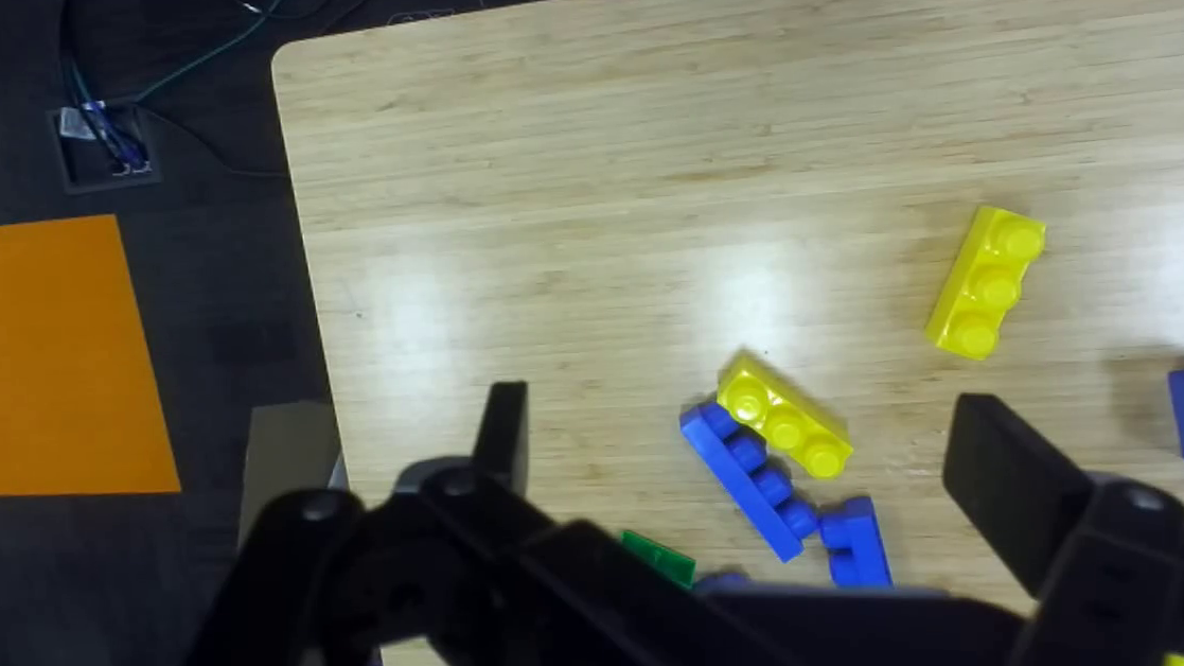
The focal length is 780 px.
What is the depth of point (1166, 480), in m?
0.54
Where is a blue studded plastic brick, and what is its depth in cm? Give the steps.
Pixel: (728, 447)
Endpoints: (699, 406), (801, 538)
Size in pixels = sqrt((801 - 699)^2 + (538 - 406)^2) = 167 px
Real size ≈ 11.8 cm
Depth = focal length * real size / size in pixels = 780 * 11.8 / 167 = 55.1 cm
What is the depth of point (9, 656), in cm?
219.7
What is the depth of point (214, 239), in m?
1.75
